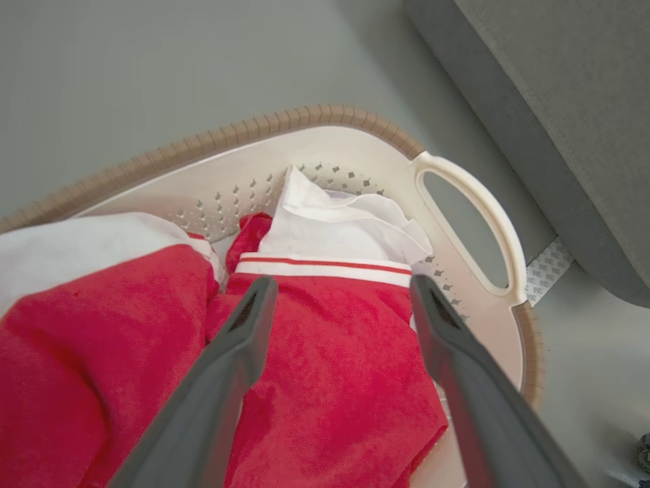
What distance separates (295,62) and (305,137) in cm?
24.4

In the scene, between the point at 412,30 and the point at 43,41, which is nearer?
the point at 43,41

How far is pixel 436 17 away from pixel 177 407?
0.45 m

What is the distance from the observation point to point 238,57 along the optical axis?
0.39 metres

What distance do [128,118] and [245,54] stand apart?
0.15m

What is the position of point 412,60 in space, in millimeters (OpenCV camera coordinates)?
(121, -254, 460)

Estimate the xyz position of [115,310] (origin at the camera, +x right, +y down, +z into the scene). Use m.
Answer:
(-0.099, 0.031, 0.157)

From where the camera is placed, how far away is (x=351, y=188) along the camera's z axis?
0.27 m

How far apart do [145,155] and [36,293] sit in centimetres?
8.1

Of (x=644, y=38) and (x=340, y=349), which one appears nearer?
(x=340, y=349)

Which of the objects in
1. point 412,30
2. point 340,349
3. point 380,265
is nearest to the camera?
point 340,349

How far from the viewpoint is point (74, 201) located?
156mm

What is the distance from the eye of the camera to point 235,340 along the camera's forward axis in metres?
0.08

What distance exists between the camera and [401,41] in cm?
46.6

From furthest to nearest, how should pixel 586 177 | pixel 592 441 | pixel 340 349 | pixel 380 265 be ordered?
1. pixel 592 441
2. pixel 586 177
3. pixel 380 265
4. pixel 340 349

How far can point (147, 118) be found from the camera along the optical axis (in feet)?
1.10

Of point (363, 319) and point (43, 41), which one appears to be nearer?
point (363, 319)

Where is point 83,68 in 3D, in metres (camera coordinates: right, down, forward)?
(-0.239, -0.174, 0.332)

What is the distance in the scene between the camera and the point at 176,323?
0.16 m

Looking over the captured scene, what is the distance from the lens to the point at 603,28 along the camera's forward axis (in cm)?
25.1

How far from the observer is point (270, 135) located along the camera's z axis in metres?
0.20

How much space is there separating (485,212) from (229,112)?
285 mm

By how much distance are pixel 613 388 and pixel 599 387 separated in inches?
1.00
